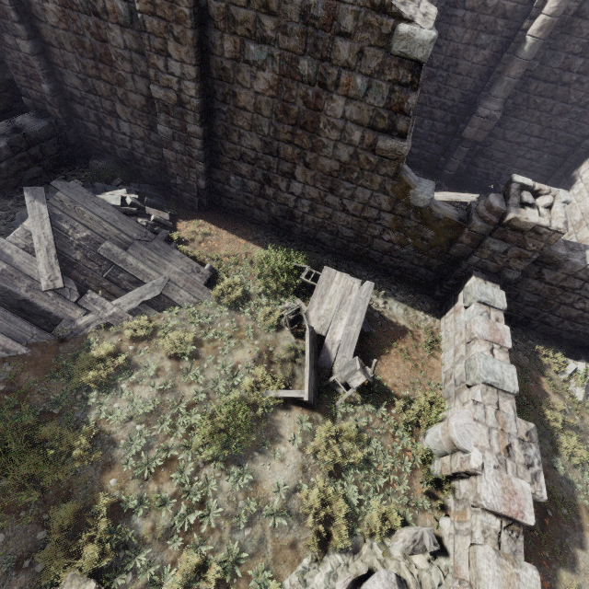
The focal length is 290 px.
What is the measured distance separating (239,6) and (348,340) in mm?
7542

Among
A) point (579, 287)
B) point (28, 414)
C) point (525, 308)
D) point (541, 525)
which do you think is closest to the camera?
point (28, 414)

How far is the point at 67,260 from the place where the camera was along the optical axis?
6.80 meters

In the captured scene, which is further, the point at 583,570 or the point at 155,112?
the point at 155,112

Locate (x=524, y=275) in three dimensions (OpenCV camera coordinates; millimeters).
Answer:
(6457, -531, 8281)

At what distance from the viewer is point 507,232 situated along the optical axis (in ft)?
23.7

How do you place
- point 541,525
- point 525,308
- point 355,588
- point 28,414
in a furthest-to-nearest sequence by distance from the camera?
point 525,308 > point 541,525 > point 28,414 > point 355,588

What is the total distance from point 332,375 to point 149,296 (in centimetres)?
483

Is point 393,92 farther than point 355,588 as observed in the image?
Yes

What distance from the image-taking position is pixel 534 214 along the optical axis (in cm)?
694

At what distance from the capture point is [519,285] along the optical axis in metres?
8.56

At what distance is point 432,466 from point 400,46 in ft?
27.4

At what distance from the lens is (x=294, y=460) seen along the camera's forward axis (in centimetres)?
578

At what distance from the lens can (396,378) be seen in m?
7.41

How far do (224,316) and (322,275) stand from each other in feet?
9.38

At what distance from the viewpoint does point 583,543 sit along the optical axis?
5867mm

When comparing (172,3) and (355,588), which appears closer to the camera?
(355,588)

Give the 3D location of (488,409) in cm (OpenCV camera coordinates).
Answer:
(376, 223, 572)

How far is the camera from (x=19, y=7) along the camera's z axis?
7.39 meters

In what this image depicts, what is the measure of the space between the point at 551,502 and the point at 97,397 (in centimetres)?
966

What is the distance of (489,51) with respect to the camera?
1192 centimetres

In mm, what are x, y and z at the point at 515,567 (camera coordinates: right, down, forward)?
(3256, 4014, 4332)

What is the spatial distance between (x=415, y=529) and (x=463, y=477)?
1.28 m
